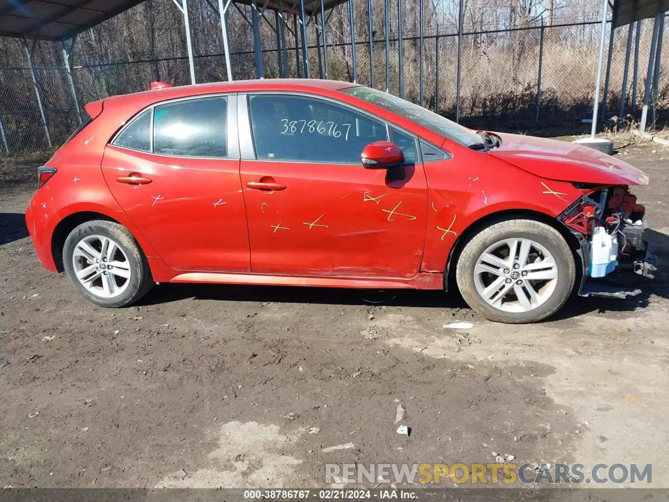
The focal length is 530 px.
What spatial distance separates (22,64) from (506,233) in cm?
2072

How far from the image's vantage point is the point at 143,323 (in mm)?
4406

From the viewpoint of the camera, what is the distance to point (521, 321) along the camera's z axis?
3.89 metres

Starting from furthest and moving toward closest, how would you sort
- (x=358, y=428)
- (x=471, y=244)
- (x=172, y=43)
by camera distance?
(x=172, y=43), (x=471, y=244), (x=358, y=428)

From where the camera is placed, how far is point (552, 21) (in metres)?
21.5

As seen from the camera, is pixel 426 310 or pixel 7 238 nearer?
pixel 426 310

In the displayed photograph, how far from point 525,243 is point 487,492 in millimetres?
1848

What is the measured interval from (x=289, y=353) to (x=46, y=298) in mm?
2764

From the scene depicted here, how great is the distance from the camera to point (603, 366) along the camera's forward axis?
11.0 feet

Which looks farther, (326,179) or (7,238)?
(7,238)

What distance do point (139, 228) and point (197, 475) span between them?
2.30 m

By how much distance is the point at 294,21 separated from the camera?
56.7 ft

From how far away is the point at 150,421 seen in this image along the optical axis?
122 inches

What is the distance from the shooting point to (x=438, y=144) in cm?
380

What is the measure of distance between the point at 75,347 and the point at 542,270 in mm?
3512

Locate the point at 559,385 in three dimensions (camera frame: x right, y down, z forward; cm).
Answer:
(134, 80, 318)

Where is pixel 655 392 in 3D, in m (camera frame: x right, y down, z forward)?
(1.82, 0.80, 3.04)

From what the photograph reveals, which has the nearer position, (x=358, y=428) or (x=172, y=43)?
(x=358, y=428)

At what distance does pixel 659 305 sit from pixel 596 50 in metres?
16.8

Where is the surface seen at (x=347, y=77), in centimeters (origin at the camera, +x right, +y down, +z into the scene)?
(49, -630, 1944)

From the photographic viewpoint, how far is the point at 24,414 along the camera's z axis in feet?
10.8

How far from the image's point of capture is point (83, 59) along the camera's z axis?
20984mm

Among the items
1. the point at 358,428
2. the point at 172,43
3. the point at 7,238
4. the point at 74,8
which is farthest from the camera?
the point at 172,43
